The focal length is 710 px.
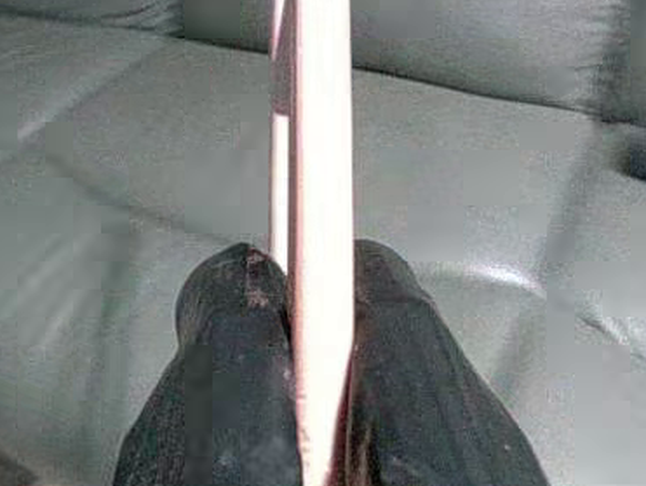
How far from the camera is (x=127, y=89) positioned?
789 millimetres

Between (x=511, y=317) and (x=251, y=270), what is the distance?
0.47 metres

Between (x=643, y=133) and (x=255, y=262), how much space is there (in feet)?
2.13

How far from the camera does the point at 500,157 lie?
2.247 ft

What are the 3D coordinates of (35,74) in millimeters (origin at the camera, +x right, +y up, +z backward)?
(-346, 204, -814)

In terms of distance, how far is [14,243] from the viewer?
0.59 metres

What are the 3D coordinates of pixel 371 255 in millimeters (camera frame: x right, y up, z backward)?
(6, -1, -89)

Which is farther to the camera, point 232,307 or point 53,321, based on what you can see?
point 53,321

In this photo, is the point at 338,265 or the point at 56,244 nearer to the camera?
the point at 338,265

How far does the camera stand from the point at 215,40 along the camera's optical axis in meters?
0.86

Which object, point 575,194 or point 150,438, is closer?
point 150,438

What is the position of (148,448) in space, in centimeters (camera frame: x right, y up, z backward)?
(-1.5, -1.8, -6.2)

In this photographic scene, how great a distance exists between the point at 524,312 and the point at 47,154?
496mm

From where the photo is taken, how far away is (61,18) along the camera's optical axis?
0.92m

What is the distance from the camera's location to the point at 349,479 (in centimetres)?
6.7

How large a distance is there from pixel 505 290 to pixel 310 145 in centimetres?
50.7

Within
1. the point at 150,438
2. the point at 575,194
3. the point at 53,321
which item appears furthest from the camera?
the point at 575,194

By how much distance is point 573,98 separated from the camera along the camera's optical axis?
75.2 cm

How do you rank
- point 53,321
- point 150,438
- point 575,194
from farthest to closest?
point 575,194
point 53,321
point 150,438

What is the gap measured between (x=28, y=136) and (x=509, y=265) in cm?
51.5

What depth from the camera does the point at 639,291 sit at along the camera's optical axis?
550 mm

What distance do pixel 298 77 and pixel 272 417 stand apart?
0.115ft

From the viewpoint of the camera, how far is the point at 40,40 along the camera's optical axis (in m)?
0.87
